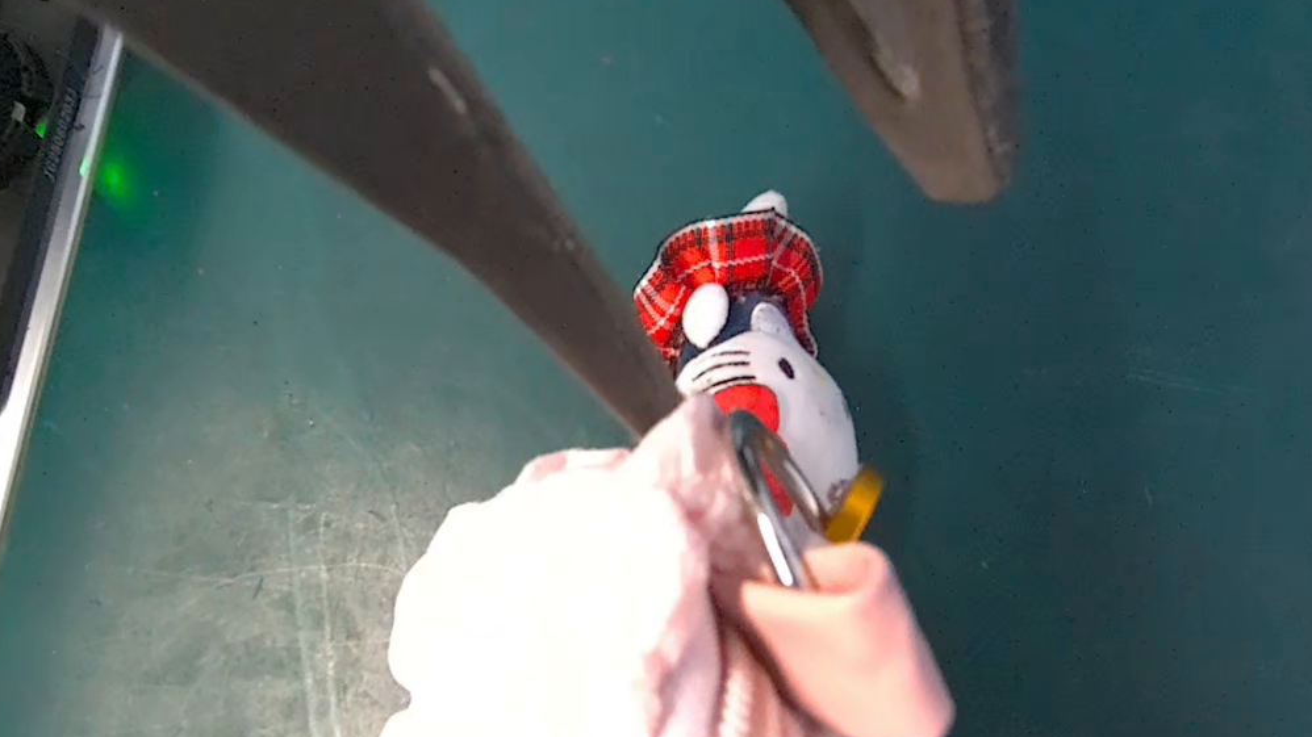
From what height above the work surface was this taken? 0.252 m
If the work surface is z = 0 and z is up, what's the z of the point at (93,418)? 0.000 m
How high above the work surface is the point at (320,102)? 0.197 m
